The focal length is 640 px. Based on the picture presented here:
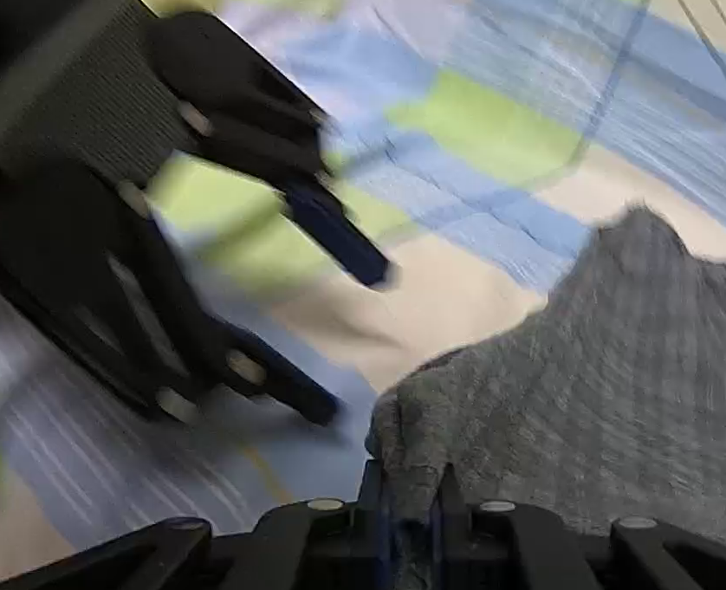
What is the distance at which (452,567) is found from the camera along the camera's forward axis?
89 millimetres

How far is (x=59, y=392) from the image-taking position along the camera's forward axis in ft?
0.793

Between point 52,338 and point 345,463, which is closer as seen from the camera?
point 52,338

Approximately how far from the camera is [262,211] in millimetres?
391

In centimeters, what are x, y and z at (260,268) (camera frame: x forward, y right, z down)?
(35.2, -5.6, -1.5)

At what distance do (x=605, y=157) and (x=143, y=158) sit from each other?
0.462 meters

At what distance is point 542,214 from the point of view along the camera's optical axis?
49.2cm

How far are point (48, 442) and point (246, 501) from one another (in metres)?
0.080

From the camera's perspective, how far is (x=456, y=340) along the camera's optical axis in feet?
1.079

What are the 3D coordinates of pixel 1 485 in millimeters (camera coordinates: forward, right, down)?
(211, -137, 70)

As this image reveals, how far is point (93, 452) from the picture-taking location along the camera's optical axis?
0.731 ft

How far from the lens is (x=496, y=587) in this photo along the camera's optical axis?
8.8 centimetres

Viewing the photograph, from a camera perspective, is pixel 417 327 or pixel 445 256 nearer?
pixel 417 327

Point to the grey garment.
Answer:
[668,395]

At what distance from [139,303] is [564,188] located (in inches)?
17.08

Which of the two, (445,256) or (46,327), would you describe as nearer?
(46,327)

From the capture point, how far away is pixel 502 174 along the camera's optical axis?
21.69 inches

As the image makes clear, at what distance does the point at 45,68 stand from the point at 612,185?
1.619ft
